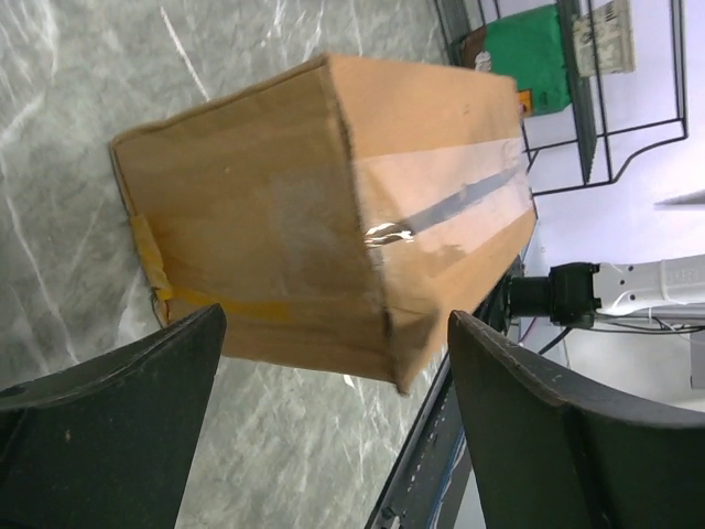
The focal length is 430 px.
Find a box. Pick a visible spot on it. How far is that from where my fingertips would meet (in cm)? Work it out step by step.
Where the fingertips would meet: at (333, 318), depth ≈ 14.9 cm
Box: at (332, 198), depth ≈ 13.6 cm
Forward = object depth − fingertip depth = 13.6 − 14.9 = -1.3 cm
Right of the fingertips ≈ 0.0 cm
Down from the fingertips ≈ -3.9 cm
Total distance = √(forward² + right² + down²) = √((-1.3)² + 0.0² + (-3.9)²) = 4.1 cm
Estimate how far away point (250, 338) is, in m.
0.181
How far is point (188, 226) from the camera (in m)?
0.183
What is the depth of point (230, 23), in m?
0.272
